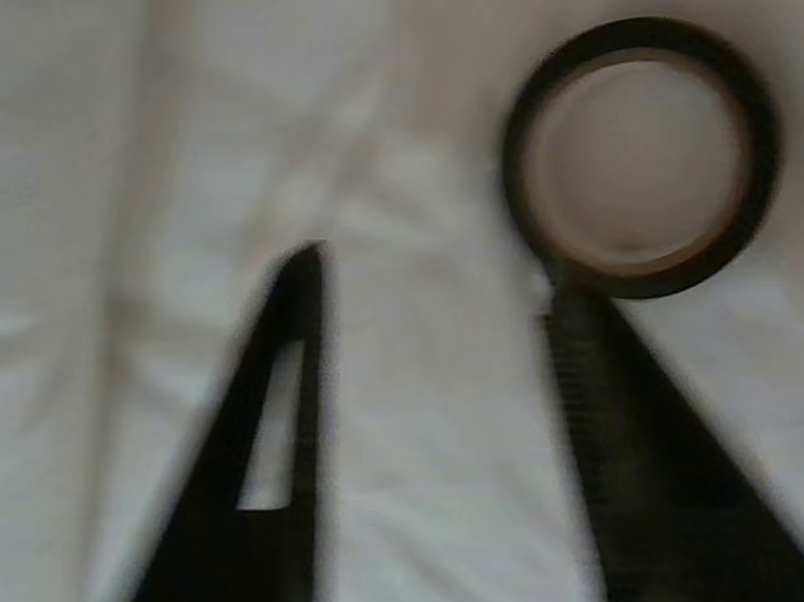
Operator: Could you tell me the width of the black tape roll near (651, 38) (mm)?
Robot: 57 millimeters
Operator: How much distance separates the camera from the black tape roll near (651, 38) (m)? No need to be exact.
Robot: Estimated at 0.15 meters.
